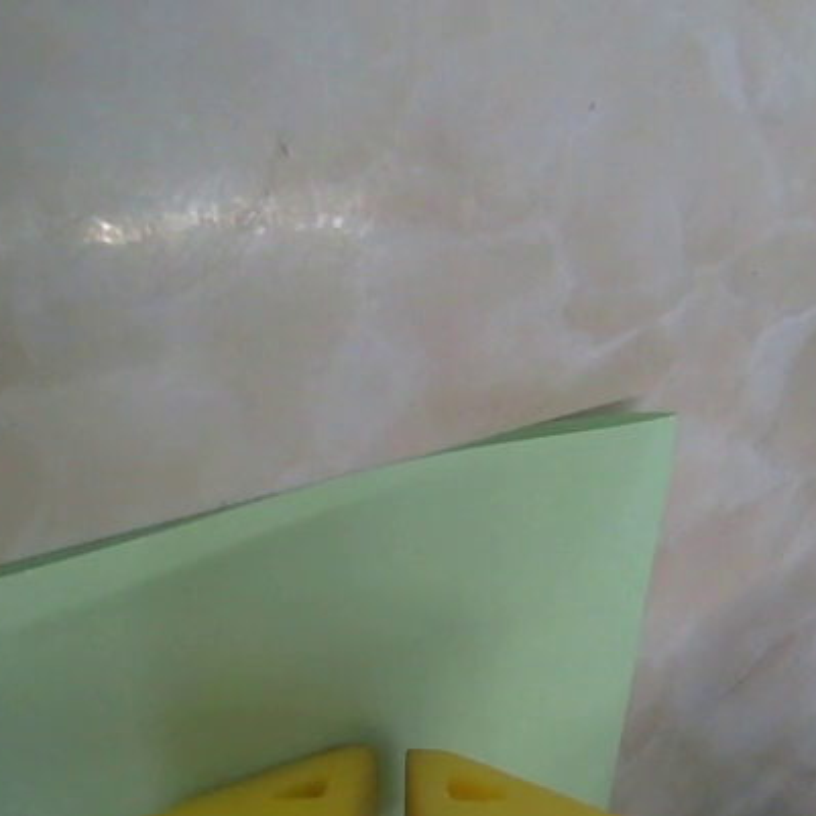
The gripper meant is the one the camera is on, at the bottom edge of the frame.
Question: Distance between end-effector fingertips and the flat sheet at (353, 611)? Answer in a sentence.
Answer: Right now, the flat sheet at (353, 611) is 0.025 m from the gripper tips.

